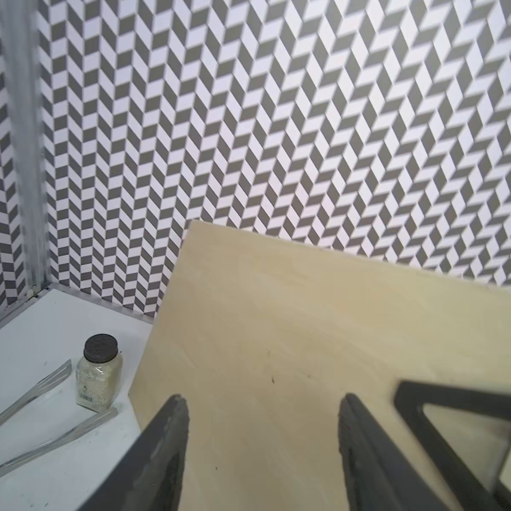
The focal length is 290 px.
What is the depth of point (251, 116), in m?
0.461
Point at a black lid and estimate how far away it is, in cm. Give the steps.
Location: (101, 345)
Edges: (84, 348), (117, 348)
Apparent size = 117 - 84 = 33 px
Physical size ≈ 4.6 cm
Distance = focal length · physical size / apparent size = 290 · 4.6 / 33 = 40.4 cm
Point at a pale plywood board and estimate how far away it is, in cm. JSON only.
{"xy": [288, 325], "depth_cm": 23.5}
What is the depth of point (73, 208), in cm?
57.0
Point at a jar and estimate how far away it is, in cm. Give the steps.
Location: (98, 371)
Edges: (94, 410), (102, 334)
Apparent size = √((102 - 94)² + (410 - 334)²) = 76 px
Physical size ≈ 11.2 cm
Distance = focal length · physical size / apparent size = 290 · 11.2 / 76 = 42.7 cm
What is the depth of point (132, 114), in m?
0.483
